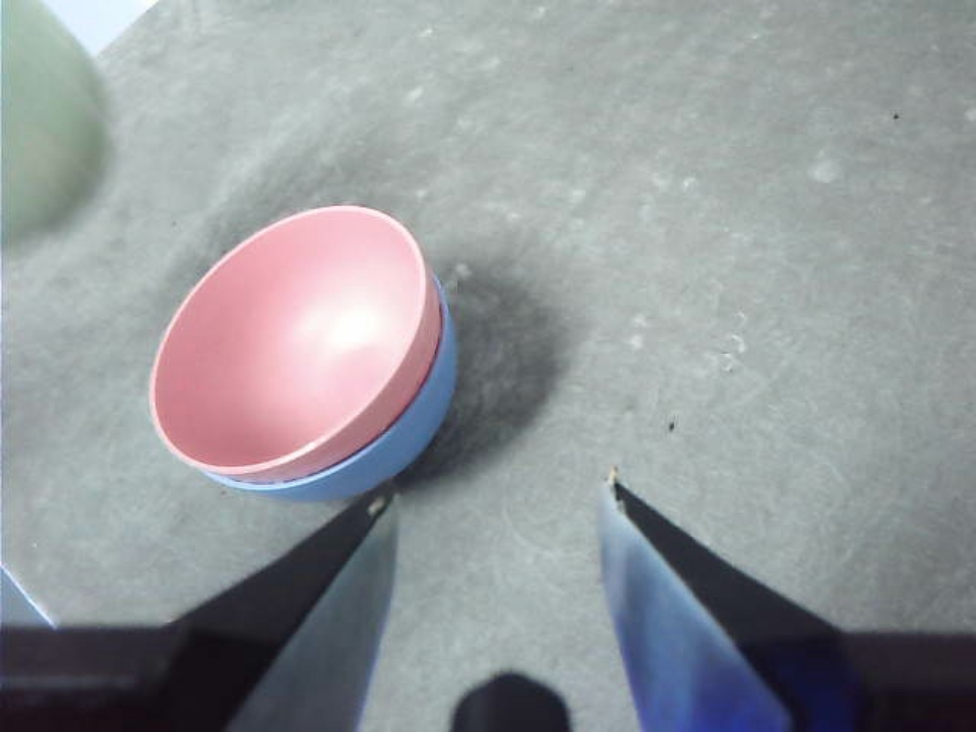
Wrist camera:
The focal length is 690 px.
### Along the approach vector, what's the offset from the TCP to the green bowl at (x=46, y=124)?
9.8in

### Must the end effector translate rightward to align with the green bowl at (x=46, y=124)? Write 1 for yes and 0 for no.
0

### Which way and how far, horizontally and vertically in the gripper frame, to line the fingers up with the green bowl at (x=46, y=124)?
left: 8.9in, up: 2.4in

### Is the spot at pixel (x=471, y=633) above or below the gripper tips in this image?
below

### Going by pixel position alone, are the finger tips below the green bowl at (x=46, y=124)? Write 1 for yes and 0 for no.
1

